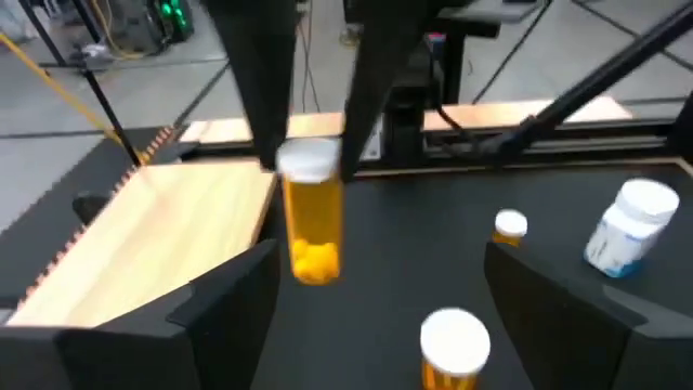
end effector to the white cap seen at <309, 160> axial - 26 mm
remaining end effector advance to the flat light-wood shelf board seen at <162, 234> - 232 mm
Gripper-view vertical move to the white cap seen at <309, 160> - Up
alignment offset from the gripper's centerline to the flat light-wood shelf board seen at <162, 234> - 205 mm left / 104 mm down
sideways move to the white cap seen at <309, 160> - 25 mm left
